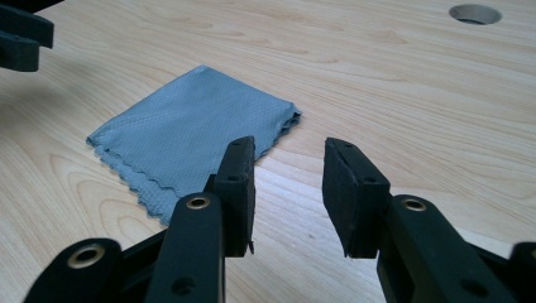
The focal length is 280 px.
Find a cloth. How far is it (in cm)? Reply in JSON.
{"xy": [162, 142], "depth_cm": 21.5}
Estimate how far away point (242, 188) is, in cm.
7.1
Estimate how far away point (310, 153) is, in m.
0.197
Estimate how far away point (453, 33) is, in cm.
27.9
